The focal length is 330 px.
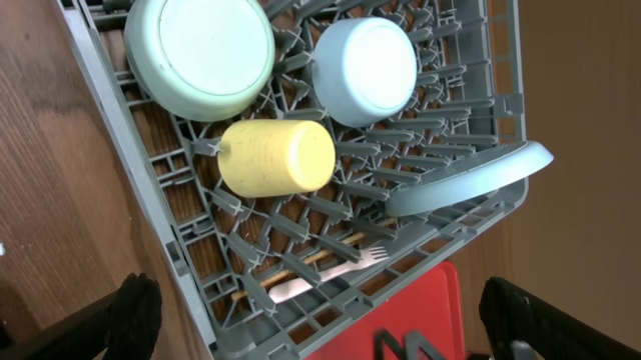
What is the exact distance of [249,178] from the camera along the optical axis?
0.28 metres

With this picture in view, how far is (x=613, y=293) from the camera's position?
0.54 meters

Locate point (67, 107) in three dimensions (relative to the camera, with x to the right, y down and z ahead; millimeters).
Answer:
(-217, -63, 276)

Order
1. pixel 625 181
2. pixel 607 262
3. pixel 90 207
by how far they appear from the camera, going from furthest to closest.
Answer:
1. pixel 607 262
2. pixel 625 181
3. pixel 90 207

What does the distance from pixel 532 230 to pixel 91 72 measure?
2.355 feet

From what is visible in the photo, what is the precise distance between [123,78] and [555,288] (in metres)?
0.78

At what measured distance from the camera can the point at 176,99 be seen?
0.25 meters

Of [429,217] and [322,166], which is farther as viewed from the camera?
[429,217]

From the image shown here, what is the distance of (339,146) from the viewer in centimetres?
38.9

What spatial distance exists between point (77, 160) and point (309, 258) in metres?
0.26

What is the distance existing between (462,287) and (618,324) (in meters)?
0.26

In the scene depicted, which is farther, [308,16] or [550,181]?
[550,181]

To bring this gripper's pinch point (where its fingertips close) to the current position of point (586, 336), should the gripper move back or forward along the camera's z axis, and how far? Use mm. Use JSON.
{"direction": "back", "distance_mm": 34}

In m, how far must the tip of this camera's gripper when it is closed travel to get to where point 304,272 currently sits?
0.27

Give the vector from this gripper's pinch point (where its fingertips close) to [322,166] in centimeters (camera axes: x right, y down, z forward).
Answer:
(0.2, -4.6, 17.1)

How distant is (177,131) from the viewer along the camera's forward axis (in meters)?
0.31

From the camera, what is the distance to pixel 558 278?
0.61 metres

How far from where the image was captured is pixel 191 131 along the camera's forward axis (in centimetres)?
31.5

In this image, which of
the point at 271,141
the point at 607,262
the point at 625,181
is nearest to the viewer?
the point at 271,141

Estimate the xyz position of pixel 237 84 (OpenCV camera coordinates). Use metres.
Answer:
(-0.065, -0.076, 0.254)

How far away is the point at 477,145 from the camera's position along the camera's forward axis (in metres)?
0.48

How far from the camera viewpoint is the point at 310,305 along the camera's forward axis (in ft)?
1.21

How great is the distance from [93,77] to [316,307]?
295 mm

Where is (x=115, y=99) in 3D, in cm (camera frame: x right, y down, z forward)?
(-13.2, -5.3, 20.8)

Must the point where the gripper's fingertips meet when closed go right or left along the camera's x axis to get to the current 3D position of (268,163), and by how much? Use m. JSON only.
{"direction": "left", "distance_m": 0.040}

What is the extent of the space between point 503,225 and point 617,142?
0.23m
